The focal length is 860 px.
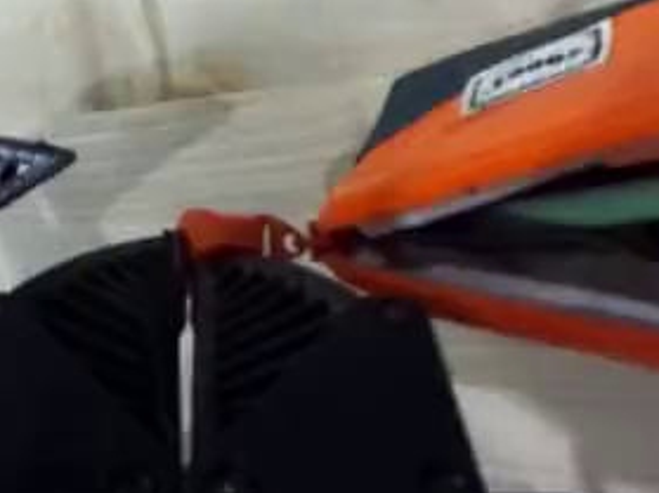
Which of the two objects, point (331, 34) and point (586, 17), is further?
point (331, 34)

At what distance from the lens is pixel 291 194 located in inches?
12.14

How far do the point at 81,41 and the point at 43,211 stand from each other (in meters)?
0.08

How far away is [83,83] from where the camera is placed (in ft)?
1.10

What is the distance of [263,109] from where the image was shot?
305 mm

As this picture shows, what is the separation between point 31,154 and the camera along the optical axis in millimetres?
228

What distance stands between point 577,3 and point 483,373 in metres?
0.12

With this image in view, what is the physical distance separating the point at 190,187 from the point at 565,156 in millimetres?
157

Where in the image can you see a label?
(537, 69)

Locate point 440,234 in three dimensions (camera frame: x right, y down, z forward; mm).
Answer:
(27, -3, 223)

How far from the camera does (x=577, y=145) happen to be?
0.676 ft

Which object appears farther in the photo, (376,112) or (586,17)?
(376,112)

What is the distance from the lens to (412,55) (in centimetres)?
28.1

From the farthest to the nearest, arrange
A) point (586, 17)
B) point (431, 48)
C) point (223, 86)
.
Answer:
point (223, 86)
point (431, 48)
point (586, 17)

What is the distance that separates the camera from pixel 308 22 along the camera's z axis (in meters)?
0.29

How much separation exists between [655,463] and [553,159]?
4.72 inches

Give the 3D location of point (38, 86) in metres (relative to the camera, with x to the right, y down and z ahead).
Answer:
(-0.120, -0.067, 0.343)

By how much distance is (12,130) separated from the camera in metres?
0.35
